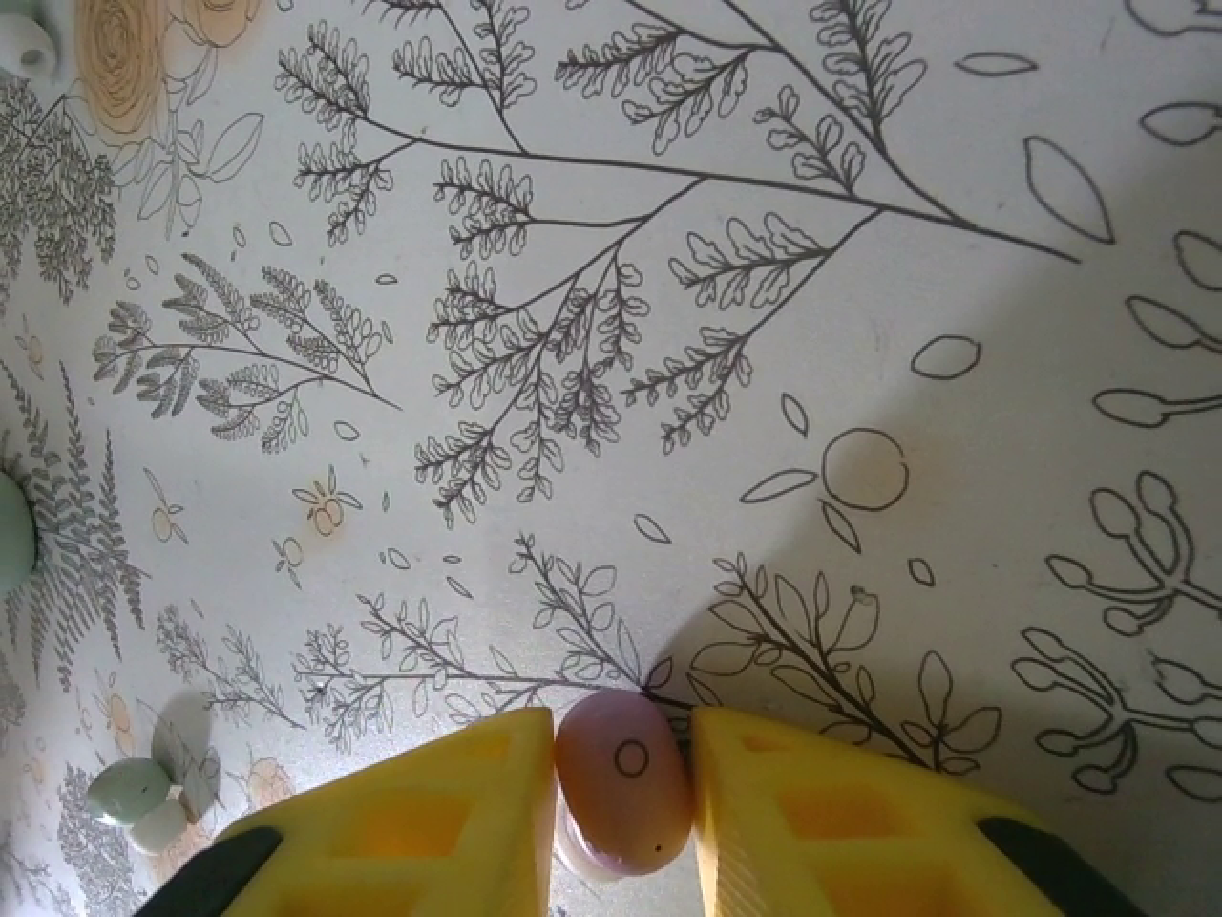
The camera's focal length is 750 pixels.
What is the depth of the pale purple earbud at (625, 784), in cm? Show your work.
True size ≈ 2.2 cm
Endpoints: (611, 689), (639, 876)
Size in pixels = √((639 - 611)² + (876 - 689)²) = 189 px
Distance = focal length × true size / size in pixels = 750 × 2.2 / 189 = 8.7 cm
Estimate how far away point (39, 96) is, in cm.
17.6
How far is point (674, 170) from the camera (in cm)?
8.6
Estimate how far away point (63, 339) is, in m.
0.188
